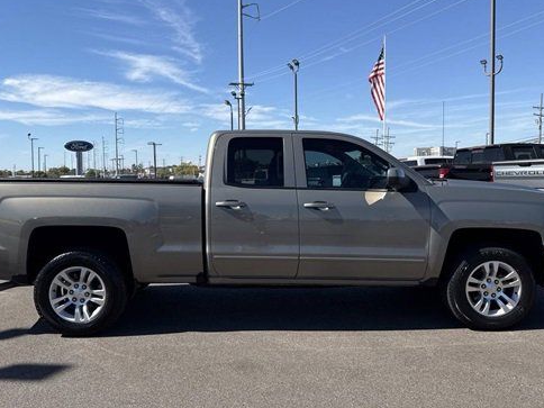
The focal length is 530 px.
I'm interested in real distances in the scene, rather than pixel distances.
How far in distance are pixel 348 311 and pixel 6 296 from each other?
443cm

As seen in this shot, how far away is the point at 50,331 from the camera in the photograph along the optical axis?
5334 mm

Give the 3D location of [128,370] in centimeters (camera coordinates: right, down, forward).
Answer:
(-116, 135, 428)

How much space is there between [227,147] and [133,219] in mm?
1176

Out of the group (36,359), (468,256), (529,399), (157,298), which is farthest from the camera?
(157,298)

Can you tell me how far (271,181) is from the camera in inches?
209

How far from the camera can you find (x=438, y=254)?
17.3 feet

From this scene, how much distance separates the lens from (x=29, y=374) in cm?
417

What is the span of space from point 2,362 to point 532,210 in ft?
16.6

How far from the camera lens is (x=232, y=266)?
206 inches

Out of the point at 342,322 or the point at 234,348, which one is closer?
the point at 234,348

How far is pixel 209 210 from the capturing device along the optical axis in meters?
5.14

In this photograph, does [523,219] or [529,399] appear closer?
[529,399]

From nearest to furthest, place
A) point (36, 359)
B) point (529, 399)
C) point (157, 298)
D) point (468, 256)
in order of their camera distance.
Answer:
point (529, 399) → point (36, 359) → point (468, 256) → point (157, 298)

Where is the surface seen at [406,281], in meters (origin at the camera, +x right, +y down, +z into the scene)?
(1.34, 0.77, 5.36)

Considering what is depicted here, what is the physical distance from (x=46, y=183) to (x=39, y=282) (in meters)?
0.97

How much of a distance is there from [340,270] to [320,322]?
0.71m

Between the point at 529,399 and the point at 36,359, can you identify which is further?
the point at 36,359

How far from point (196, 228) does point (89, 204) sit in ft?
3.48

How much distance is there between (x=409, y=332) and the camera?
5293mm

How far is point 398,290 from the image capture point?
23.1ft

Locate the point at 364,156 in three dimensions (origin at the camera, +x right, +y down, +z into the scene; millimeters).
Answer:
(936, -478, 5412)

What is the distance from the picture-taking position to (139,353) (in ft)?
15.3
